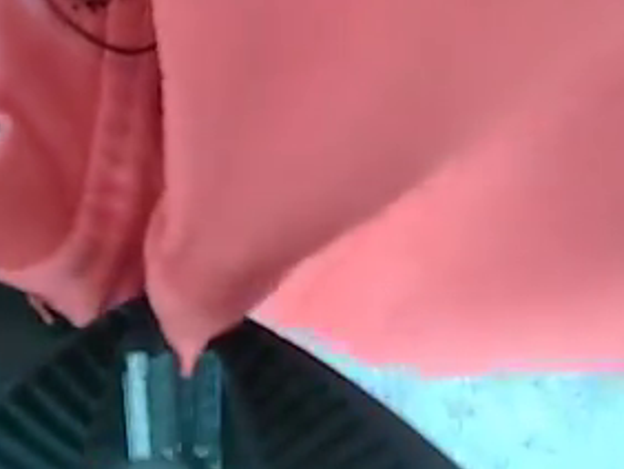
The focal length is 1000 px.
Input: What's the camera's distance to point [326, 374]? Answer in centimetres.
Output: Looks like 11.5 cm.
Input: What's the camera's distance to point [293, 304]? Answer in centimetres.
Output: Looks like 14.9 cm.
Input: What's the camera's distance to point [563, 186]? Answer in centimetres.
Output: Looks like 14.7 cm.
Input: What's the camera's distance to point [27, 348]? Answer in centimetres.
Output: Looks like 12.5 cm.
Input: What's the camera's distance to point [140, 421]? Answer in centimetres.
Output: Looks like 11.7 cm.
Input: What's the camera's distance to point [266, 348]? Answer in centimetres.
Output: Looks like 12.0 cm.
